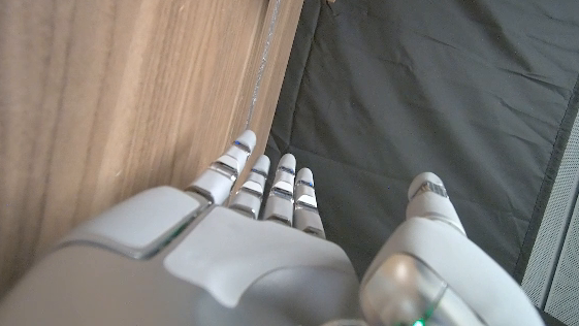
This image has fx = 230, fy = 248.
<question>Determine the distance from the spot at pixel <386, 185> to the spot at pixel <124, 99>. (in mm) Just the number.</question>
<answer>630</answer>
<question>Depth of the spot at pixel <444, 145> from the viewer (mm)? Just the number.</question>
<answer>621</answer>
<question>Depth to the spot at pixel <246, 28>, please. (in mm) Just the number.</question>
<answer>268</answer>
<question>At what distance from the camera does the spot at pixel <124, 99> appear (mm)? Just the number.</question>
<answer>128</answer>
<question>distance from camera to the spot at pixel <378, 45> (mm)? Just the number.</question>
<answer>623</answer>
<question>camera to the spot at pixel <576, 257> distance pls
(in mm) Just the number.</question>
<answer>1004</answer>
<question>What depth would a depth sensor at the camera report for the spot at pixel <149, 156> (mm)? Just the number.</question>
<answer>160</answer>
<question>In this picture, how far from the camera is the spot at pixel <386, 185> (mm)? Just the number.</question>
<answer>634</answer>
